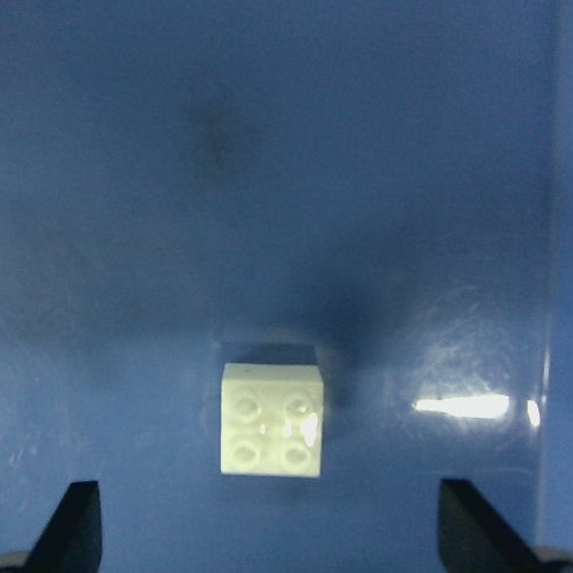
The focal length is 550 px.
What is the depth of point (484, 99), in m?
0.190
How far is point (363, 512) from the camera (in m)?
0.219
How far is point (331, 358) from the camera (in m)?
0.209
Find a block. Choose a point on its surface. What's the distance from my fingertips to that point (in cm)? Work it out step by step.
Where the fingertips would meet: at (271, 486), depth ≈ 16.0 cm
Block: at (271, 405), depth ≈ 19.1 cm
Ahead = object depth − fingertip depth = 19.1 − 16.0 = 3.1 cm
Right of the fingertips ≈ 0.2 cm
Down from the fingertips ≈ -1.7 cm
Straight-line distance = √(ahead² + right² + down²) = √(3.1² + 0.2² + (-1.7)²) = 3.5 cm
